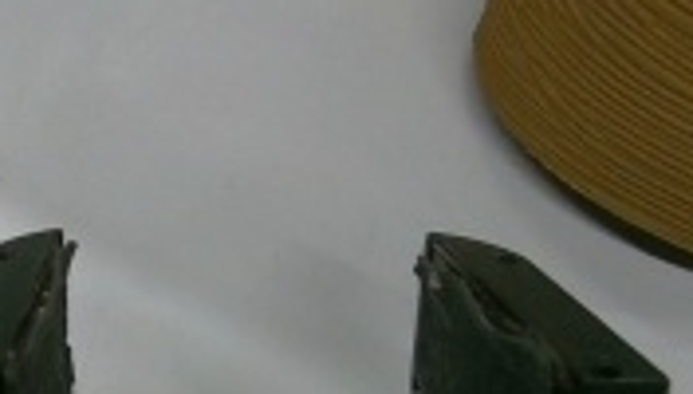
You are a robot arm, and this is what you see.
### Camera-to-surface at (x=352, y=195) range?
The camera is 6.0 in from the surface at (x=352, y=195).

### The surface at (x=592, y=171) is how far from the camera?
The surface at (x=592, y=171) sits about 5.9 in away.

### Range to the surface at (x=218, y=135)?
Estimated at 6.1 in.

